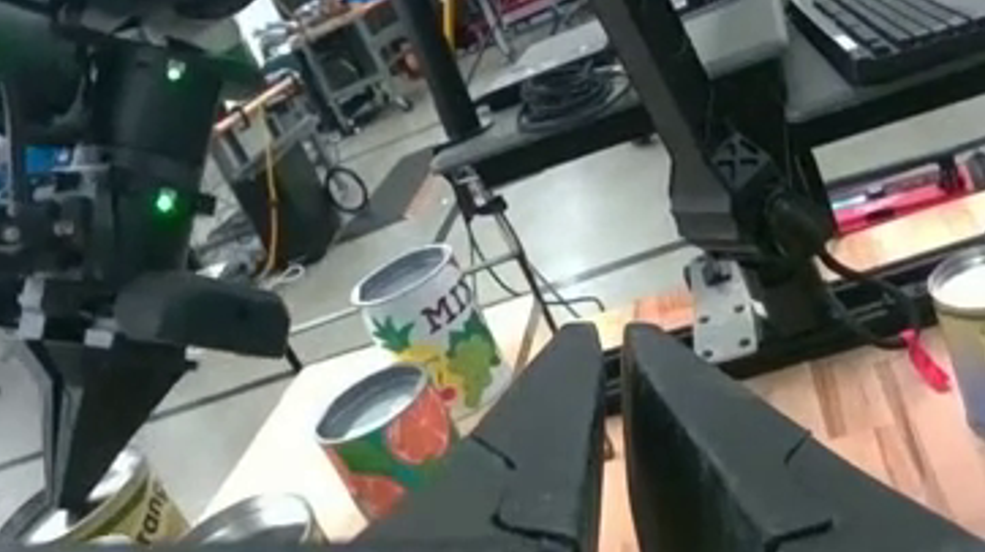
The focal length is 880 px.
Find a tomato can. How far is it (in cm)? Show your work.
Location: (387, 430)
Edges: (338, 469), (442, 405)
Span in the image = sqrt((442 - 338)**2 + (469 - 405)**2) = 122 px
Physical span ~ 5.7 cm
Depth = focal length * physical span / span in the image = 880 * 5.7 / 122 = 41.1 cm
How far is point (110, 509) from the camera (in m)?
0.37
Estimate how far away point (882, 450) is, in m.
0.55
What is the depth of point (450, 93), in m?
1.13
